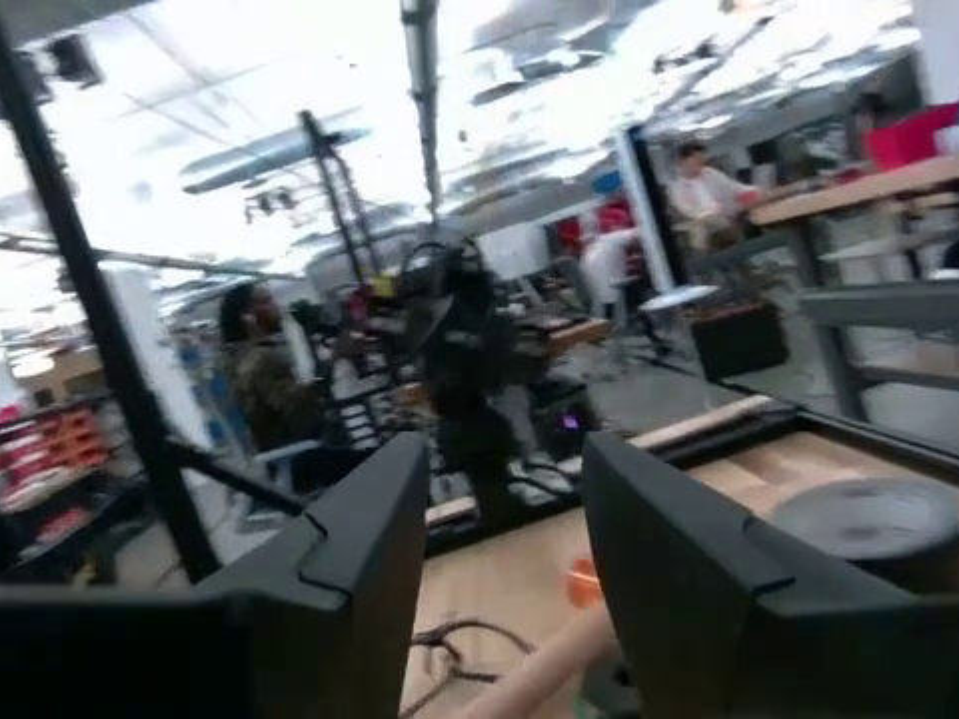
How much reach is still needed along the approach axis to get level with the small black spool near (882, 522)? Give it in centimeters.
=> around 22.7cm
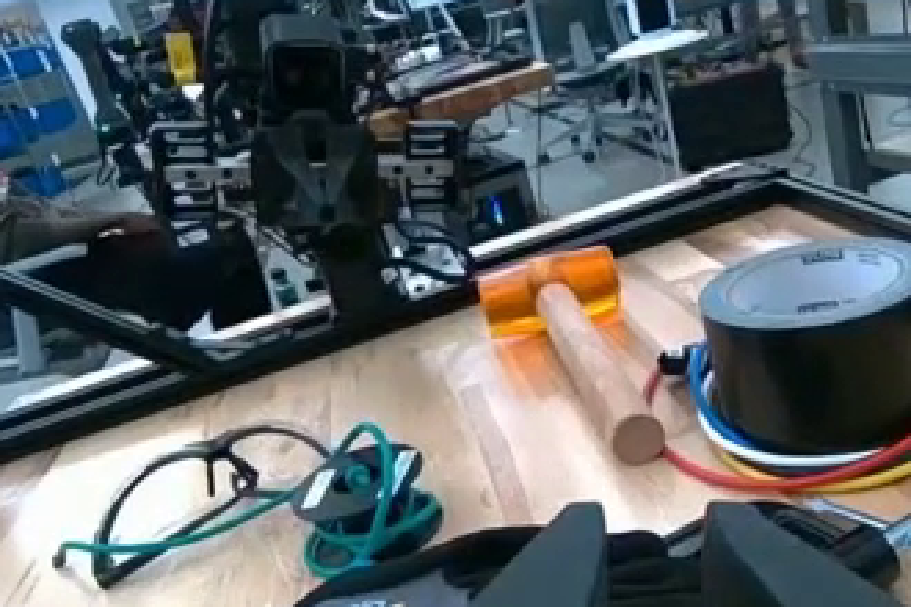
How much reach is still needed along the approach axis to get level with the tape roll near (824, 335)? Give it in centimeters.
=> around 26.1cm
